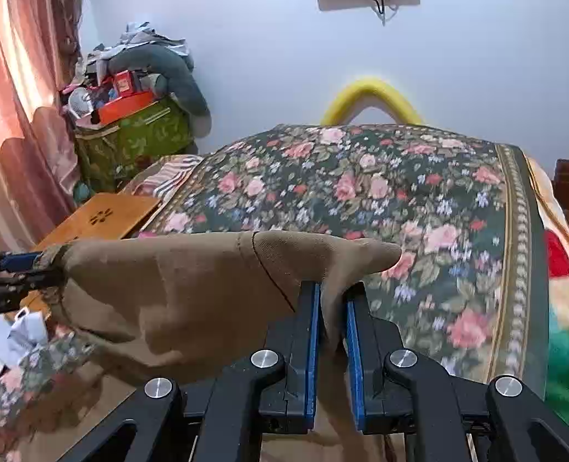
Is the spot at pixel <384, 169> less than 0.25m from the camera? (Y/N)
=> N.
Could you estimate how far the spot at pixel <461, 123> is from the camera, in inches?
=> 48.2in.
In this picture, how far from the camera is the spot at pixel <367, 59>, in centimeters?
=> 123.6cm.
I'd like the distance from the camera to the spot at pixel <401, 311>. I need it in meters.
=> 0.384m.
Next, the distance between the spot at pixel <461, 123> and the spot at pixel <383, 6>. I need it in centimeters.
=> 58.5cm.
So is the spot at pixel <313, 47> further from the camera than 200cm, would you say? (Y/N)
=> N.
